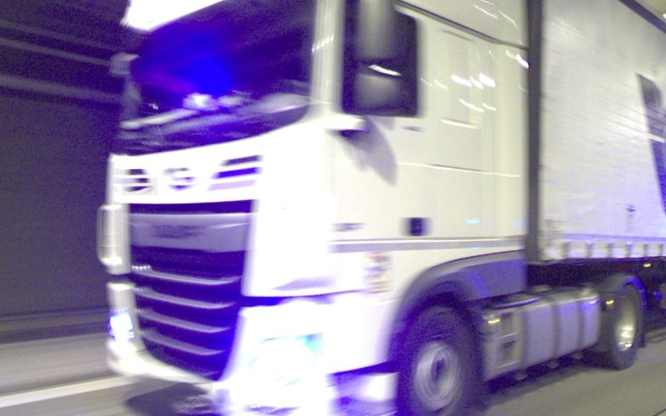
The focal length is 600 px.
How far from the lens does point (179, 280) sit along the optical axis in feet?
15.7

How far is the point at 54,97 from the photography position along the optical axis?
905cm

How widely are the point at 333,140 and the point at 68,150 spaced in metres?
6.88

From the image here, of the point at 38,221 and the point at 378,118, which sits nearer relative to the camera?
the point at 378,118

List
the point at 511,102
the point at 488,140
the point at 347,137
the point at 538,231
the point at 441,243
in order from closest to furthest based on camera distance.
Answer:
the point at 347,137
the point at 441,243
the point at 488,140
the point at 511,102
the point at 538,231

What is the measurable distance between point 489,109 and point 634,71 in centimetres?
310

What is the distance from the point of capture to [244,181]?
4233 mm

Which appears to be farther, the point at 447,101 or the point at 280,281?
the point at 447,101

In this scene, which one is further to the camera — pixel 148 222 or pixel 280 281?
pixel 148 222

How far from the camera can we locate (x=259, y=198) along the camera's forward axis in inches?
162

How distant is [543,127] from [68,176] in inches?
274

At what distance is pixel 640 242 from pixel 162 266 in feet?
17.1

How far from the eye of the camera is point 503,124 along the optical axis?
507cm

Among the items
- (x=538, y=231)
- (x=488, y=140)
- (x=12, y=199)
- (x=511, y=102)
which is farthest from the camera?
(x=12, y=199)

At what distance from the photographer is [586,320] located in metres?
6.31

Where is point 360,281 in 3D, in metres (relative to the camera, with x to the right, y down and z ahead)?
(0.16, 0.43, 3.74)

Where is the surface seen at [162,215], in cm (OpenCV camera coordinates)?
(-147, 6, 502)

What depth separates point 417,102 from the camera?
14.6 ft

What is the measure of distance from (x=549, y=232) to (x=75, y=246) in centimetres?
696

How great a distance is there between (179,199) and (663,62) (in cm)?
613

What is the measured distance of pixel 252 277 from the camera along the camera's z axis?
4167 millimetres

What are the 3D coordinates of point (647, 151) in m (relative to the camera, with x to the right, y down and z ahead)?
(3.52, -0.61, 7.44)

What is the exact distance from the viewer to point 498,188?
4.96 m
